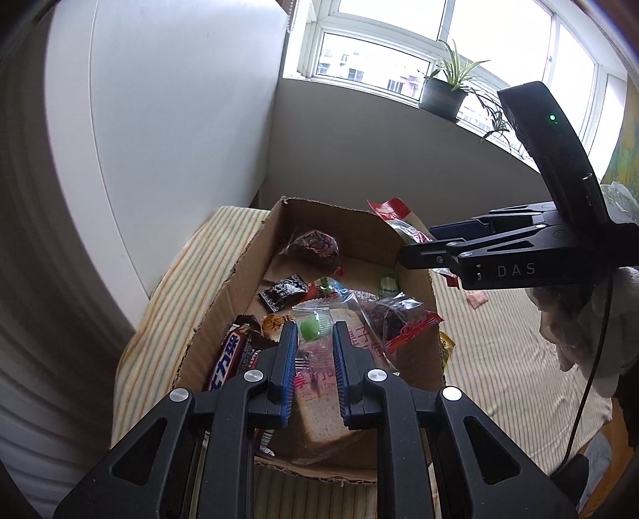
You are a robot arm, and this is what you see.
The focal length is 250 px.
How far would I have to move to get from the point at [395, 186] to the point at [231, 395] in a straight line in cm? Number only.

79.4

Find the distance between the point at [116, 292] and the camera. I need it in cm. Number only.

14.1

What's the depth to the point at [310, 330] in cm? Number only.

12.2

